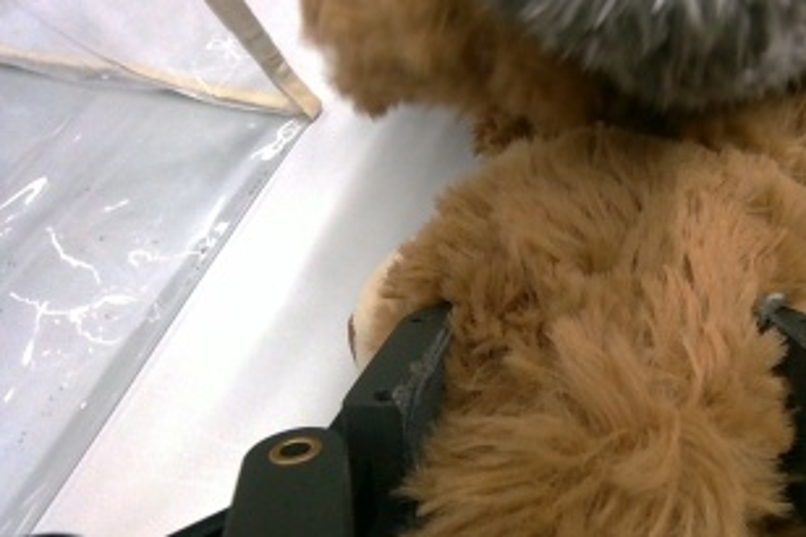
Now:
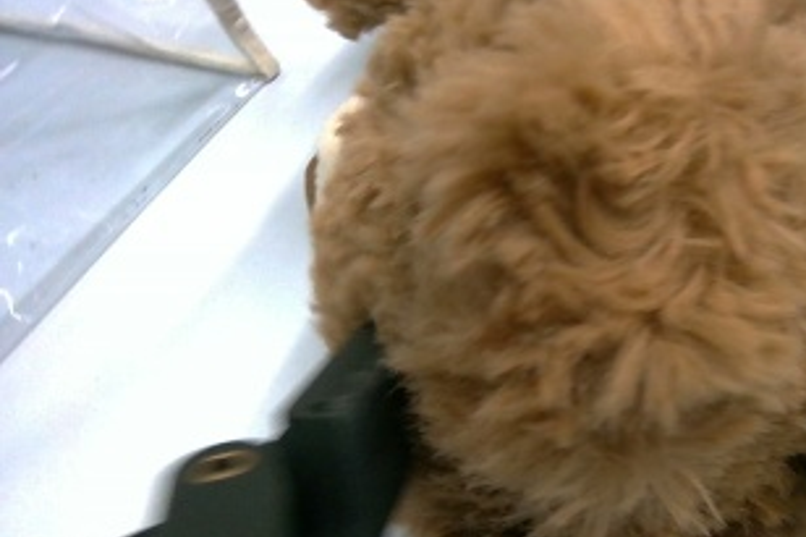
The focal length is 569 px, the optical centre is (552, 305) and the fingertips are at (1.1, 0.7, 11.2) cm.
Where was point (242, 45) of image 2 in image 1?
[283, 88]
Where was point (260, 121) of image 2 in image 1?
[305, 168]
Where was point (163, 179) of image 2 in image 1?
[219, 239]
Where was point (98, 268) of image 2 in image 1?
[168, 339]
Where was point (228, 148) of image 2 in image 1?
[278, 200]
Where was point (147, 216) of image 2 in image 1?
[207, 281]
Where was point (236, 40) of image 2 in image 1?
[279, 83]
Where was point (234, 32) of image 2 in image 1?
[277, 76]
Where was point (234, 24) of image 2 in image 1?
[277, 70]
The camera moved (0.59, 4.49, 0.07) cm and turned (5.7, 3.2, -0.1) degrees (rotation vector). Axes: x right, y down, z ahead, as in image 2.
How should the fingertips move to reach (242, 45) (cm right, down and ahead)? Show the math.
Same point in image 1: (283, 88)
Lens distortion: small
With the camera's turn undone = (283, 88) rotated by (-5.7, -3.2, 0.1) degrees = (253, 145)
Shift in y = 145 − 45 = 100 px
Pixels from centre = 145 − 305 = -160 px
Depth = (focal length × move down − pixels from centre × move ahead) / shift = (569 × 4.49 − (-160) × 0.07) / 100 = (2554.81 − (-11.2)) / 100 = 2566.01 / 100 = 25.7 cm
Right of the camera ≈ -14.2 cm
Down from the camera ≈ -11.8 cm
Offset = (right, down, depth) − fingertips = (-14.2, -11.8, 25.7) − (1.1, 0.7, 11.2) = (-15.3, -12.5, 14.5) cm
Between the fingers? no
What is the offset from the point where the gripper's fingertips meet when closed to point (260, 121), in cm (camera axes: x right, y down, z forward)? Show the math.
Same point in image 1: (305, 168)
Lens distortion: small
With the camera's turn undone = (305, 168) rotated by (-5.7, -3.2, 0.1) degrees = (272, 223)
Shift in y = 223 − 121 = 102 px
Pixels from centre = 223 − 305 = -82 px
Depth = (focal length × move down − pixels from centre × move ahead) / shift = (569 × 4.49 − (-82) × 0.07) / 102 = (2554.81 − (-5.74)) / 102 = 2560.55 / 102 = 25.1 cm
Right of the camera = (x − centre x) × depth / focal length = (260 − 552) × 25.1 / 569 = -12.9 cm
Down from the camera = (y − centre y) × depth / focal length = (121 − 305) × 25.1 / 569 = -8.1 cm
Offset = (right, down, depth) − fingertips = (-12.9, -8.1, 25.1) − (1.1, 0.7, 11.2) = (-14.0, -8.8, 13.9) cm
Between the fingers? no
